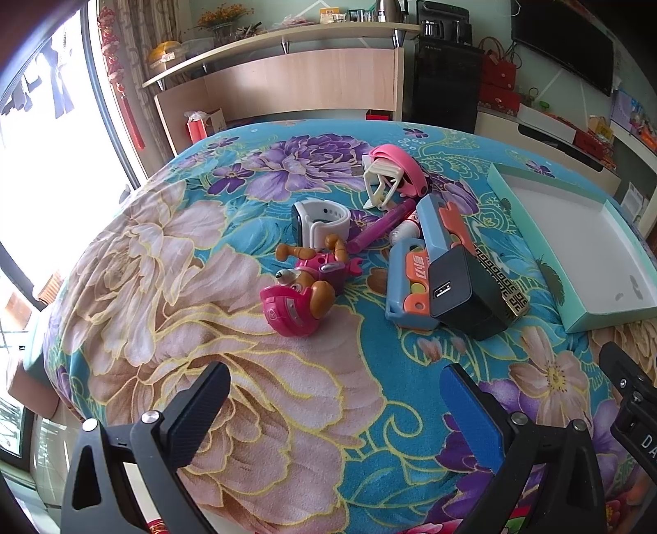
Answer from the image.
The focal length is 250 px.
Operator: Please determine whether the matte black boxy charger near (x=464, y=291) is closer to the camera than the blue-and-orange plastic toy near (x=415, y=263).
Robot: yes
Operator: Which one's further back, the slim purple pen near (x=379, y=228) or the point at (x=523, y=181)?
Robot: the point at (x=523, y=181)
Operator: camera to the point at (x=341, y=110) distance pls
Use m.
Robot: about 1.321 m
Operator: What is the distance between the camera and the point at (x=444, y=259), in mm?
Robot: about 145 mm
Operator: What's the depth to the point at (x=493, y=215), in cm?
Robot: about 23.1 cm
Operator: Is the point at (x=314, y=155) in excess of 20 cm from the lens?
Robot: yes
